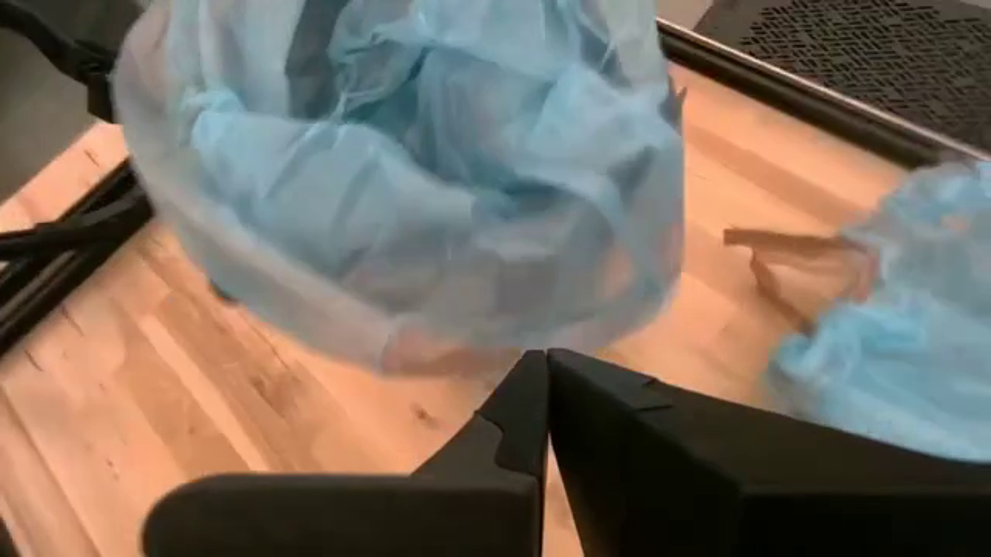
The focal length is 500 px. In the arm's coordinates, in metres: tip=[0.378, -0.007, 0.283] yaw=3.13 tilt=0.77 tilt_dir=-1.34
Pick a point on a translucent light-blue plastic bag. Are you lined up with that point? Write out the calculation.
Translucent light-blue plastic bag: pixel (886, 376)
Where the gripper would land if it went straight down: (600, 451)
Error right in the picture ≈ 0.139 m
Error up in the picture ≈ 0.024 m
Picture right, in the arm's axes = (cos(yaw), sin(yaw)) = (cos(3.13), sin(3.13)) = (-1.000, 0.012)
Picture up, in the arm's axes = (-sin(yaw), cos(yaw)) = (-0.012, -1.000)
Move = error right * picture right + error up * picture up = 0.139 * (-1.000, 0.012) + 0.024 * (-0.012, -1.000) = (-0.139, -0.022) m
Goal = tip + move = (0.378, -0.007) + (-0.139, -0.022) = (0.239, -0.029) m
Distance to move = sqrt((-0.139)^2 + (-0.022)^2) = 0.141 m
Lined up (within 0.02 m)? 0.141 >= 0.02, so no
